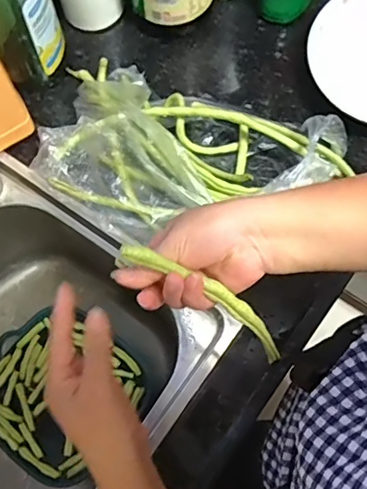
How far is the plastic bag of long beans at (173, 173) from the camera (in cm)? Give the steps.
Edges: (75, 105), (352, 173)
Actual size ≈ 32.2 cm
Size in the image = √((352 − 75)² + (173 − 105)²) = 285 px
Focal length ≈ 480 px
Distance = focal length × actual size ÷ size in the image = 480 × 32.2 ÷ 285 = 54.2 cm
